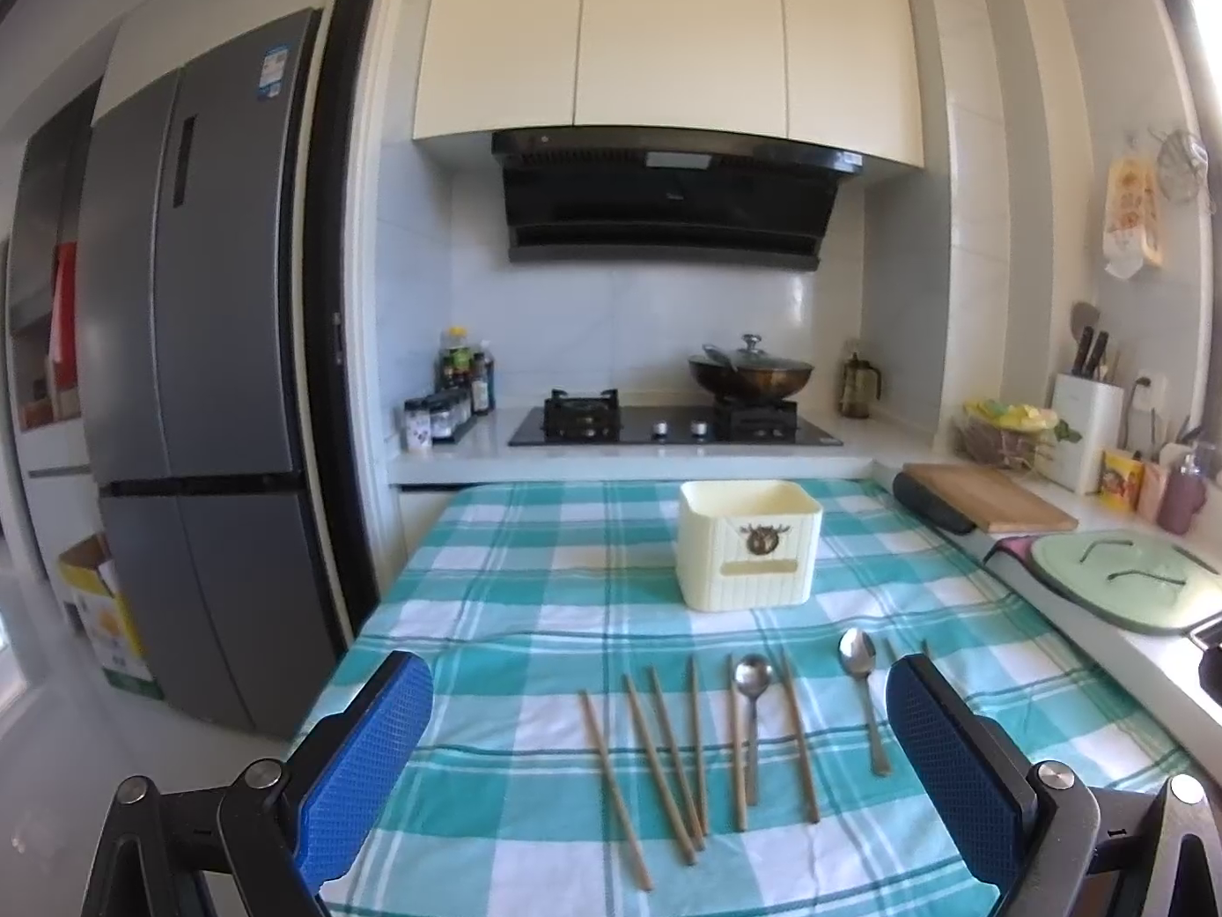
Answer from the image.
(1) Can the hand, opened 30 centimetres, get around the cream utensil box at (746, 550)? (yes/no)
Solution: yes
(2) Depth estimate for the cream utensil box at (746, 550), please.
Solution: Its depth is about 61.7 centimetres.
(3) Between the metal spoon at (858, 649) and the teal checked cloth at (491, 883), what's closest to the camera?
Solution: That would be the teal checked cloth.
